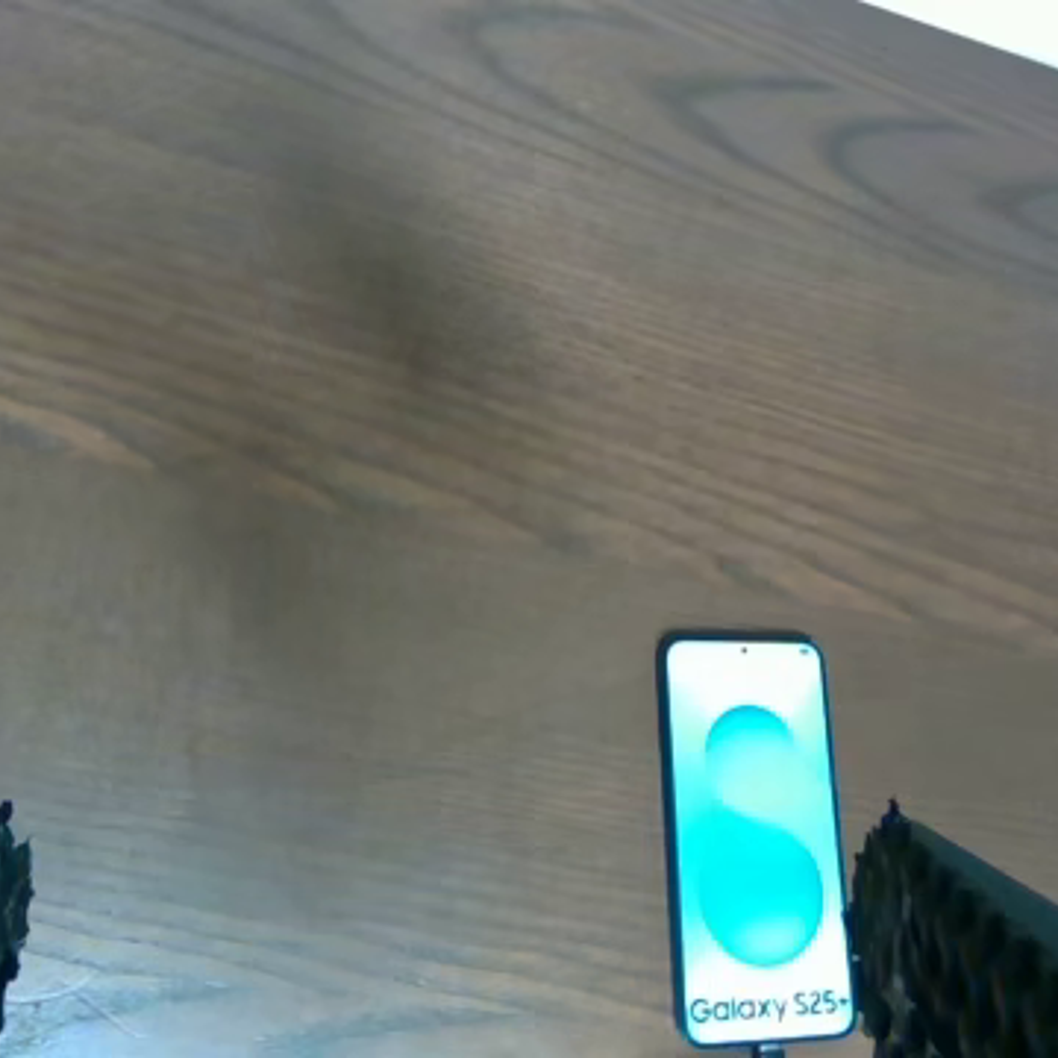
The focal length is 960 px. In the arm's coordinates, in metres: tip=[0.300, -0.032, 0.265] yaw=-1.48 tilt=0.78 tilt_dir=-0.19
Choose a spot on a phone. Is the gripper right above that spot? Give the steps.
Phone: pixel (750, 794)
Going straight down, the gripper lands at: (251, 823)
Error right in the image ≈ 0.199 m
Error up in the image ≈ 0.011 m
Image right, in the arm's axes = (cos(yaw), sin(yaw)) = (cos(-1.48), sin(-1.48)) = (0.091, -0.996)
Image up, in the arm's axes = (-sin(yaw), cos(yaw)) = (0.996, 0.091)
Move = error right * image right + error up * image up = 0.199 * (0.091, -0.996) + 0.011 * (0.996, 0.091) = (0.029, -0.197) m
New position = tip + move = (0.300, -0.032) + (0.029, -0.197) = (0.329, -0.229) m
Distance to move = sqrt(0.029^2 + (-0.197)^2) = 0.199 m
Lined up (within 0.02 m)? 0.199 >= 0.02, so no
